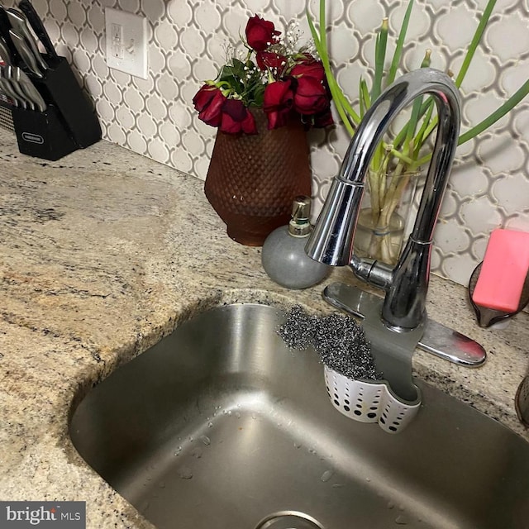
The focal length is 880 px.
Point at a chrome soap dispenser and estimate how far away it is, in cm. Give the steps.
Position in the image: (293, 251)
Endpoints: (292, 288), (296, 197)
Size in pixels = √((296 − 292)² + (288 − 197)²) = 91 px
Real size ≈ 13.3 cm
Distance = focal length × real size / size in pixels = 880 × 13.3 / 91 = 128.6 cm
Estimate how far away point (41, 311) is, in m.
1.22
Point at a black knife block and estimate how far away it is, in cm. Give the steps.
Position in the image: (57, 116)
Endpoints: (45, 159), (69, 65)
Size in pixels = √((69 − 45)² + (159 − 65)²) = 97 px
Real size ≈ 17.6 cm
Distance = focal length × real size / size in pixels = 880 × 17.6 / 97 = 159.7 cm
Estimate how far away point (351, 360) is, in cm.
121.3
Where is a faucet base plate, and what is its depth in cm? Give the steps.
Position in the image: (431, 329)
Endpoints: (326, 288), (484, 360)
Size in pixels = √((484 − 326)² + (360 − 288)²) = 174 px
Real size ≈ 24.5 cm
Distance = focal length × real size / size in pixels = 880 × 24.5 / 174 = 123.9 cm
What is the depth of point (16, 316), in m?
1.20
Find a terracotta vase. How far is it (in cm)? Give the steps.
Position in the image: (259, 178)
Endpoints: (231, 237), (293, 116)
Size in pixels = √((293 − 231)² + (237 − 116)²) = 136 px
Real size ≈ 20.5 cm
Distance = focal length × real size / size in pixels = 880 × 20.5 / 136 = 132.6 cm
